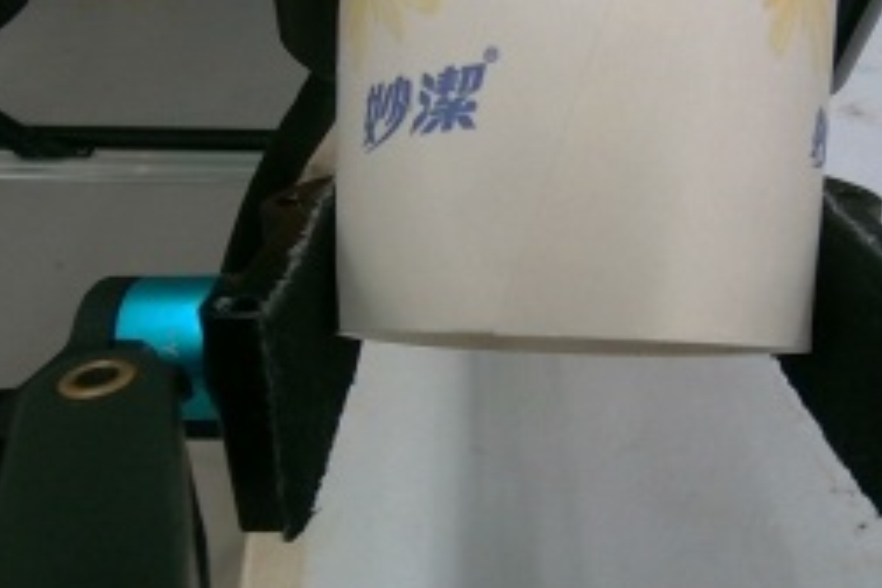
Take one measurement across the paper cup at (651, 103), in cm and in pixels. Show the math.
Actual span ≈ 5.5 cm
Endpoints: (341, 103), (824, 103)
Span in pixels = 824 - 341 = 483 px
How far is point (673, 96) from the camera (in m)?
0.074
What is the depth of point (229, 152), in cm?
142.2
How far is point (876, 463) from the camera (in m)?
0.085
